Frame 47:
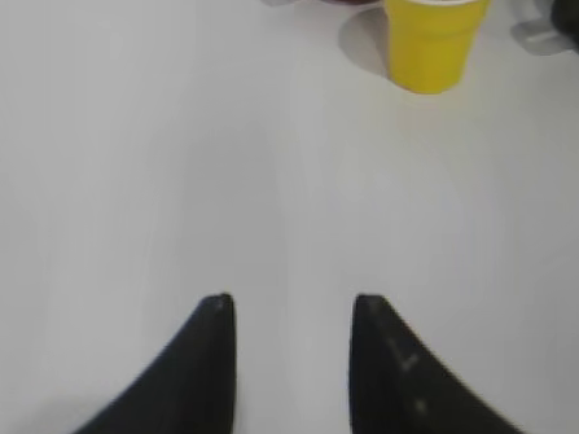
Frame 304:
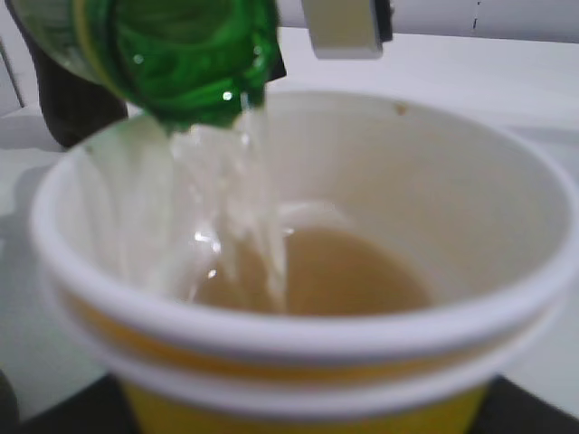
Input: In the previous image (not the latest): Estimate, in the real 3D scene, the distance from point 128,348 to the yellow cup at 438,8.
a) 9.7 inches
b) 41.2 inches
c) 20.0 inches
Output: a) 9.7 inches
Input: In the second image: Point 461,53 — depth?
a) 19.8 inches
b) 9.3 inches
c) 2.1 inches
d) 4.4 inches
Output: a) 19.8 inches
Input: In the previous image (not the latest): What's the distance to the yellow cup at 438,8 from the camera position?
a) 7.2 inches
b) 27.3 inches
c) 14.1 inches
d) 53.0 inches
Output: c) 14.1 inches
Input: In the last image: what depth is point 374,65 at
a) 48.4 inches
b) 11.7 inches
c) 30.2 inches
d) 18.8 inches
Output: d) 18.8 inches
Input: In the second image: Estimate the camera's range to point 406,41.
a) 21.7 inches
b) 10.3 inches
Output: a) 21.7 inches
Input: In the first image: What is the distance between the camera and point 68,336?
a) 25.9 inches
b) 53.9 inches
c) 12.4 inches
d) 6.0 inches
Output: c) 12.4 inches
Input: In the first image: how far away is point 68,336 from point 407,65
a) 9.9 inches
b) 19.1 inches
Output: a) 9.9 inches
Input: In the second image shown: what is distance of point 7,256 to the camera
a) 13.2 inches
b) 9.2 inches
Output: b) 9.2 inches
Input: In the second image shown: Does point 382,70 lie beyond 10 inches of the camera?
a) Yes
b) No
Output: a) Yes
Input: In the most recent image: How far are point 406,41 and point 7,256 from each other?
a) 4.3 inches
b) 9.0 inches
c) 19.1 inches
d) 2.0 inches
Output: c) 19.1 inches
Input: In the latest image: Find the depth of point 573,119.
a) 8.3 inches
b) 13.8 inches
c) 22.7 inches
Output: b) 13.8 inches
